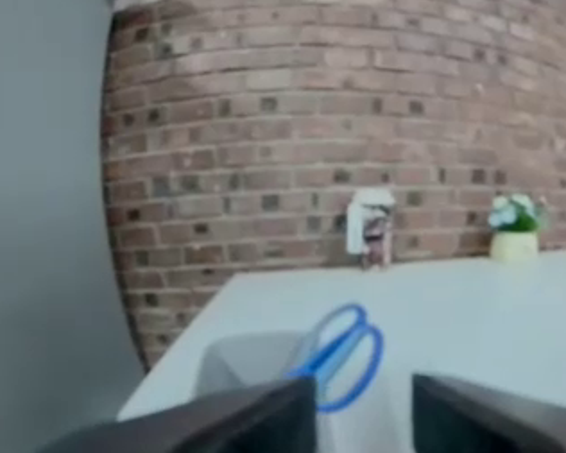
<question>Point to any box. Don't guess: give 'unknown' if it isn't shown.</question>
<answer>(240, 364)</answer>
